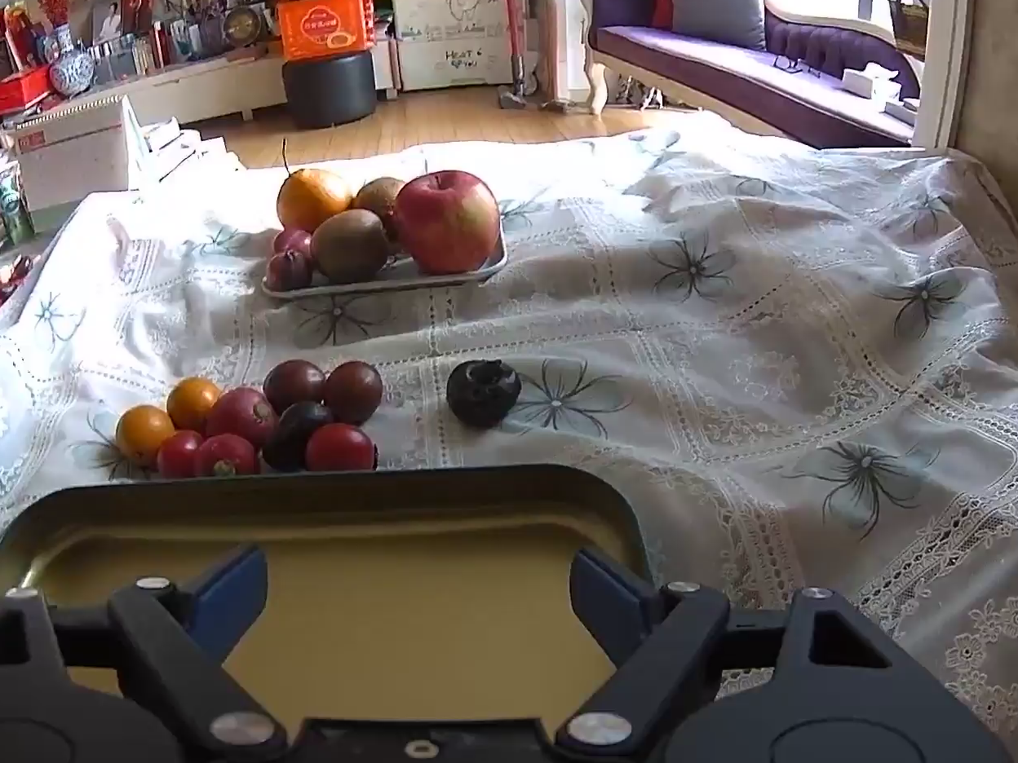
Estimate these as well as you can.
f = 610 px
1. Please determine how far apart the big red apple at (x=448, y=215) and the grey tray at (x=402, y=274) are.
7.0 cm
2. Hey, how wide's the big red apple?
7.2 cm
